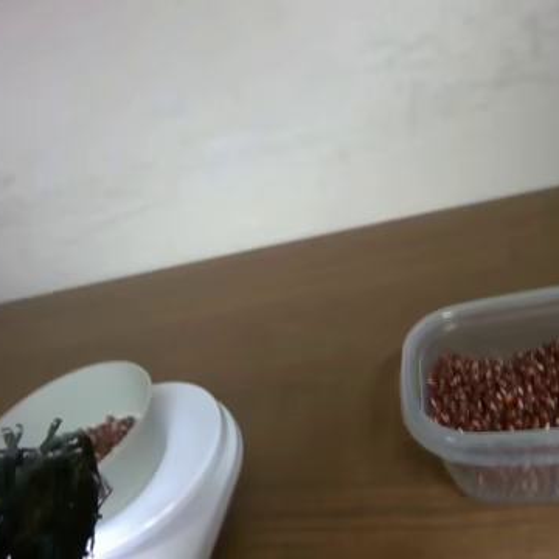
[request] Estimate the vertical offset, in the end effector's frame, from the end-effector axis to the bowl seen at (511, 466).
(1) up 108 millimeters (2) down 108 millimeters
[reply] 2
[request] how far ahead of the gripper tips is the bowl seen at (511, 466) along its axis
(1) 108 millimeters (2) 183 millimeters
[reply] 1
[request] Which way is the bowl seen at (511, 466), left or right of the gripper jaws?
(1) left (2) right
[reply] 2
